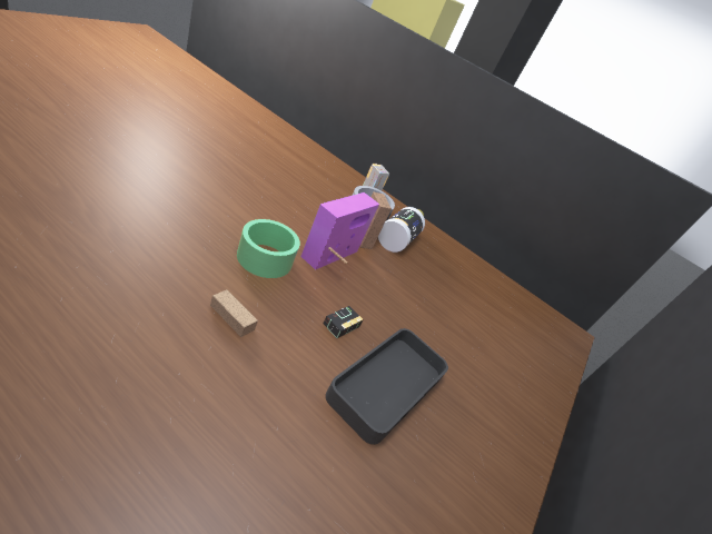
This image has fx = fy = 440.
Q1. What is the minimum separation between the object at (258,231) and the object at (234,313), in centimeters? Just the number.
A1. 7.7

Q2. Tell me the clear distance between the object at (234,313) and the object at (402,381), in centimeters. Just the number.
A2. 13.0

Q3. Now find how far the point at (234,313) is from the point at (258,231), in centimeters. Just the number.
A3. 18.8

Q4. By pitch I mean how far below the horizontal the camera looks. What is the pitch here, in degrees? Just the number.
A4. 35

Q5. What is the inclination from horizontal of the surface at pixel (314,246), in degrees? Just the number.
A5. 90

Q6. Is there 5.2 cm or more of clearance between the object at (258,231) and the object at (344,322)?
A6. yes

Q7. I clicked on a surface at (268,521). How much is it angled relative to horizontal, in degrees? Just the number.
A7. 0

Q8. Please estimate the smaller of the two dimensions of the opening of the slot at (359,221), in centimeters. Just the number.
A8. 2.6

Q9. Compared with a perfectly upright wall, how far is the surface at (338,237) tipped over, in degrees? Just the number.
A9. 0

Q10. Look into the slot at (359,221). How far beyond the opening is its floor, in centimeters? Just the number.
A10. 1.6

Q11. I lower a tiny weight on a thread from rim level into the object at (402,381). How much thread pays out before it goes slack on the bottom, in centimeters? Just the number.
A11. 2.3

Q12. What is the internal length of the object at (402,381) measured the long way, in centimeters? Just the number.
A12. 18.1

